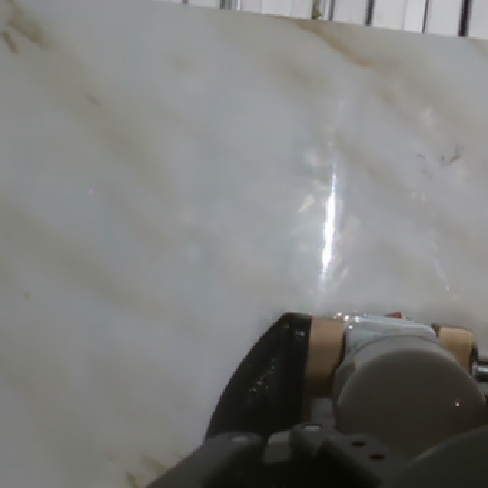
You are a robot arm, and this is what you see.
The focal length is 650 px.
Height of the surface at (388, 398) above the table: 11.2 cm
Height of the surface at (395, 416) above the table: 11.4 cm
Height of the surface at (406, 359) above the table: 10.9 cm
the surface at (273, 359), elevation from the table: 2.0 cm
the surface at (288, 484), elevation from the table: 17.6 cm
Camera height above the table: 30.8 cm
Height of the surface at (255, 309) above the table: 0.0 cm
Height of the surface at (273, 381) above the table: 2.0 cm
